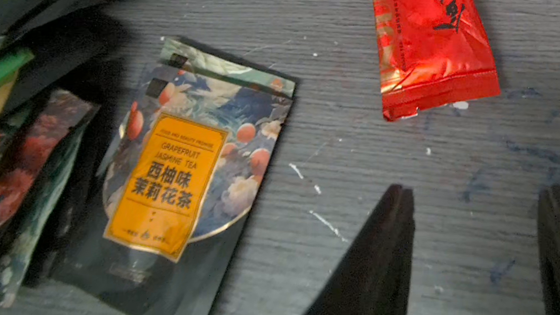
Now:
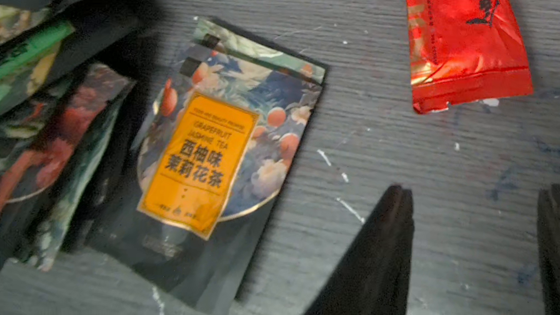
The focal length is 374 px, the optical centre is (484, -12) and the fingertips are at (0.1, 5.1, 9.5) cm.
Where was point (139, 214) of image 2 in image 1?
[105, 241]
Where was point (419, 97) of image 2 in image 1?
[389, 105]
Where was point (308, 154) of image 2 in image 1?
[279, 168]
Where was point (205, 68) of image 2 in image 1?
[172, 88]
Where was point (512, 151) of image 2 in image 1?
[482, 152]
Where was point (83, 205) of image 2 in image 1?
[46, 237]
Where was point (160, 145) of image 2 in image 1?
[126, 169]
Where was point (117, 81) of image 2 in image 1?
[80, 106]
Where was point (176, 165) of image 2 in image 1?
[143, 189]
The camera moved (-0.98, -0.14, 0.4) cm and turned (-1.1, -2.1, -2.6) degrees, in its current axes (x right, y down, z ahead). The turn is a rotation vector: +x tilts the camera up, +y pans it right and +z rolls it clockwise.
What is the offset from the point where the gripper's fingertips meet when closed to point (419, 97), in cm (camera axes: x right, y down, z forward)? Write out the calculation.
In image 1: (389, 105)
Lens distortion: small
Corrected for the turn = (389, 105) rotated by (1.1, 2.1, 2.6) degrees = (399, 92)
Shift in x = 399 - 419 = -20 px
Pixels from centre = 399 - 484 = -85 px
Depth = (focal length * move right - pixels from centre * move ahead) / shift = (374 * (-0.98) - (-85) * 0.4) / (-20) = (-366.52 - (-34)) / (-20) = -332.52 / (-20) = 16.6 cm
Right of the camera ≈ -2.9 cm
Down from the camera ≈ 4.5 cm
Offset = (right, down, depth) - fingertips = (-2.9, 4.5, 16.6) - (0.1, 5.1, 9.5) = (-3.0, -0.6, 7.1) cm
Between the fingers? no
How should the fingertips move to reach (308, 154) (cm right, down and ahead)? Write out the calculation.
In image 1: (279, 168)
Lens distortion: small
Corrected for the turn = (279, 168) rotated by (1.1, 2.1, 2.6) degrees = (291, 147)
Shift in x = 291 - 308 = -17 px
Pixels from centre = 291 - 484 = -193 px
Depth = (focal length * move right - pixels from centre * move ahead) / shift = (374 * (-0.98) - (-193) * 0.4) / (-17) = (-366.52 - (-77.2)) / (-17) = -289.32 / (-17) = 17.0 cm
Right of the camera ≈ -8.1 cm
Down from the camera ≈ 7.1 cm
Offset = (right, down, depth) - fingertips = (-8.1, 7.1, 17.0) - (0.1, 5.1, 9.5) = (-8.2, 2.0, 7.5) cm
Between the fingers? no
